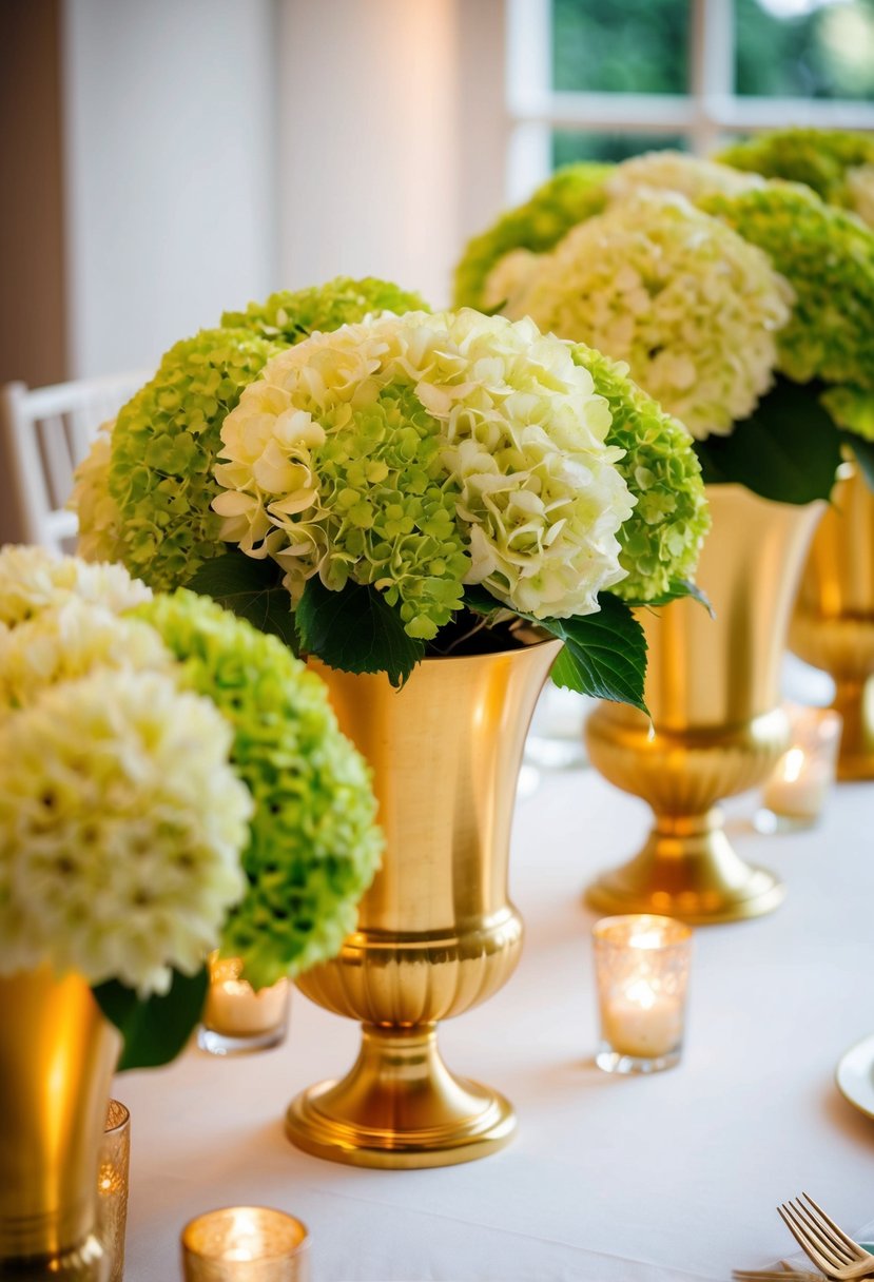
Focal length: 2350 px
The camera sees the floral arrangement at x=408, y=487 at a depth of 936 millimetres.
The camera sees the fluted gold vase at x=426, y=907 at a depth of 1027 millimetres.
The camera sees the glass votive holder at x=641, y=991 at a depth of 1119 millimetres.
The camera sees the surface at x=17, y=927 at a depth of 735 millimetres.
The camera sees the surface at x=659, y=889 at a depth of 1365 millimetres.
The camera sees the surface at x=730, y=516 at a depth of 1314 millimetres.
